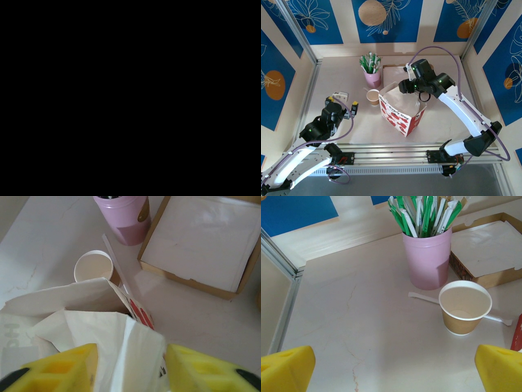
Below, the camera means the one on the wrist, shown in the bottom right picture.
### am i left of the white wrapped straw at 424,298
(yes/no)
Yes.

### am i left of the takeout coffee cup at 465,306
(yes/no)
Yes.

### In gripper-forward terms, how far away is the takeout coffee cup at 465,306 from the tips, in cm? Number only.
23.6

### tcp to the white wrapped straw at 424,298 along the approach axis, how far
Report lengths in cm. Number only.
29.6

